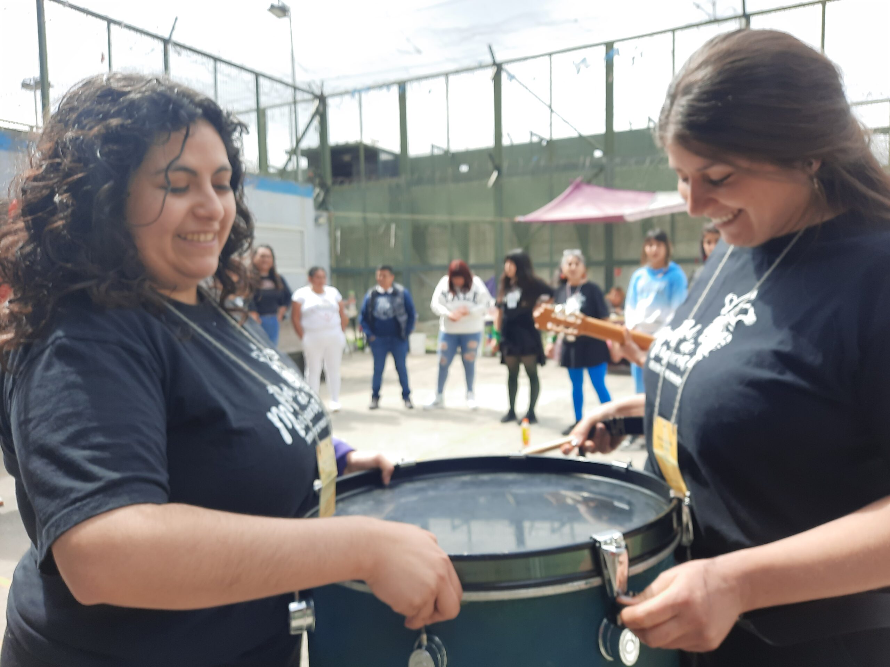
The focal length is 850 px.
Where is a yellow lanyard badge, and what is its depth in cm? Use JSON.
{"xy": [326, 477], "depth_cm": 117.0}
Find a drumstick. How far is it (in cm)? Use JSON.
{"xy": [547, 445], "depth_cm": 153.3}
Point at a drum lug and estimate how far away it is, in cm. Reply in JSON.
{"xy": [612, 562], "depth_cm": 96.5}
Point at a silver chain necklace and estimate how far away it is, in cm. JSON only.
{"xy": [693, 314], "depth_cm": 124.3}
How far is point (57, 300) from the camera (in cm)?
96.9
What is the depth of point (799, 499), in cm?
102.0
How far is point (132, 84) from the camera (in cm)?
107.7
